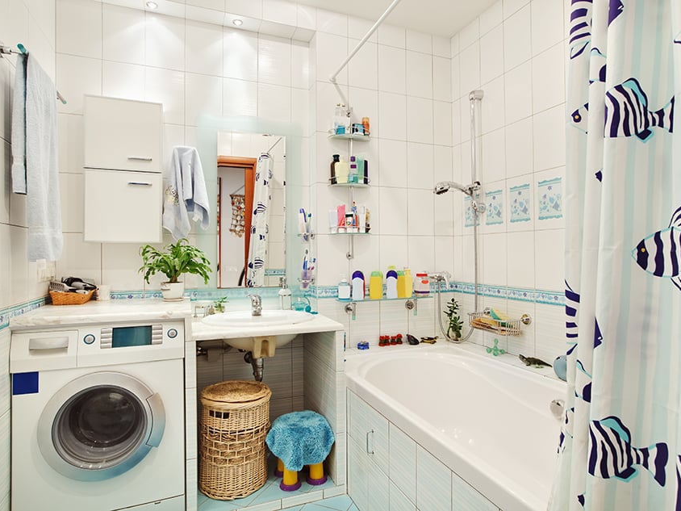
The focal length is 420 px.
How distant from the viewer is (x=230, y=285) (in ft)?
8.65

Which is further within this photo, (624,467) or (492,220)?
(492,220)

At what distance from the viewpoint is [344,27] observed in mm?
2710

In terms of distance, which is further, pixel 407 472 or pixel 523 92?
pixel 523 92

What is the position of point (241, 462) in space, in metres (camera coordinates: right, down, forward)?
(-0.49, 1.03, 2.09)

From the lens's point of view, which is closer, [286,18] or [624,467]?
[624,467]

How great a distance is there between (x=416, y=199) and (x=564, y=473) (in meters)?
2.20

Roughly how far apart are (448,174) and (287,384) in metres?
1.81

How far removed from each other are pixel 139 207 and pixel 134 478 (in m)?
1.36

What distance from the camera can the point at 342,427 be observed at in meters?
2.17

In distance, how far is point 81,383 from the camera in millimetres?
1816

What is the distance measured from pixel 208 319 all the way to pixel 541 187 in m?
1.91

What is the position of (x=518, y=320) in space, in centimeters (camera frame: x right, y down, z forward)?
(101, 37, 232)

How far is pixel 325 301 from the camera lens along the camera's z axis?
8.63ft

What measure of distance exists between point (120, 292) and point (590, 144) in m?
2.43

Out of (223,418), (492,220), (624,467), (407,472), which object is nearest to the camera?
(624,467)

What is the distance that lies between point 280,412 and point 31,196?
1829mm

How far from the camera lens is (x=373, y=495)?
1840 mm

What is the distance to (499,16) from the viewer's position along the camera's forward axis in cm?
250

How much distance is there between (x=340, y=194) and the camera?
2.69 meters

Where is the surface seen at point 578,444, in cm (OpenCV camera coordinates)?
(45, 36, 77)

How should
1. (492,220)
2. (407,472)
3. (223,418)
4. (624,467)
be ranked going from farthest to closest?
(492,220) > (223,418) > (407,472) > (624,467)

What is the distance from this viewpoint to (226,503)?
2056mm
